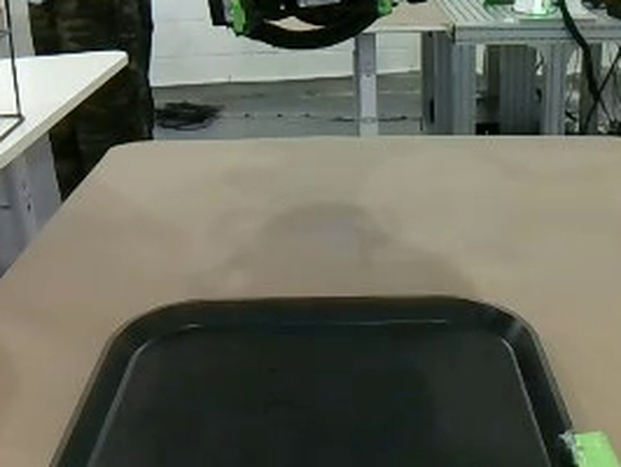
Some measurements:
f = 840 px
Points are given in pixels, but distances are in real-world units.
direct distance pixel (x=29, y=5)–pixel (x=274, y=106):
197.5 cm.
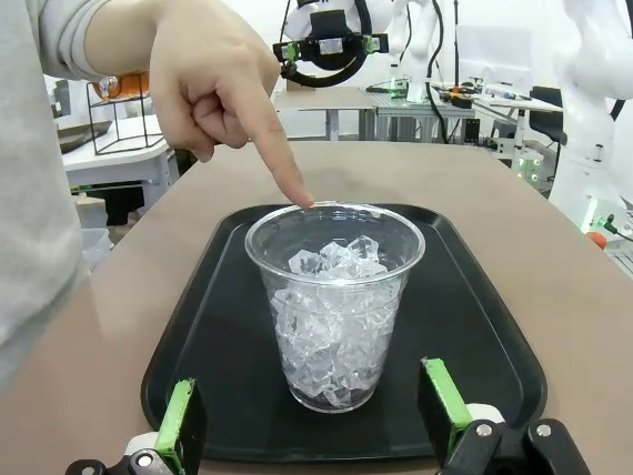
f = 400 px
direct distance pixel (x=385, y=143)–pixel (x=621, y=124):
316.6 cm.
